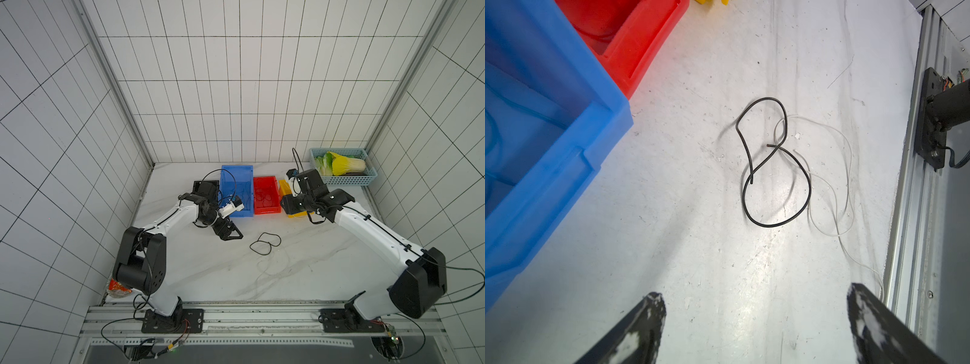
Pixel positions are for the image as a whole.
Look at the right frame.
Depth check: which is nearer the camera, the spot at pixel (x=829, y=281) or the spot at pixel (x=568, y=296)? the spot at pixel (x=568, y=296)
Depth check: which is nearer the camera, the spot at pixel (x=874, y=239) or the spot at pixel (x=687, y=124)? the spot at pixel (x=687, y=124)
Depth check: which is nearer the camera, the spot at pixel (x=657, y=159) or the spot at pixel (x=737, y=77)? the spot at pixel (x=657, y=159)
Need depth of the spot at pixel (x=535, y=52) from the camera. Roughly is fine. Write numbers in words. eleven centimetres
